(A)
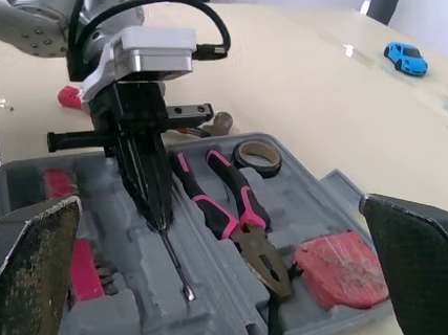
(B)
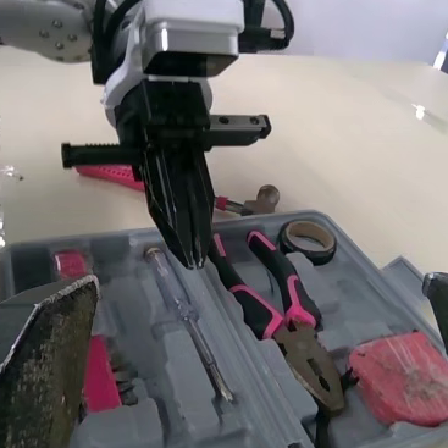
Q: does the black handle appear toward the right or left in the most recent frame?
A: right
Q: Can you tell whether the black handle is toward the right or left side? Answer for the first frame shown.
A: left
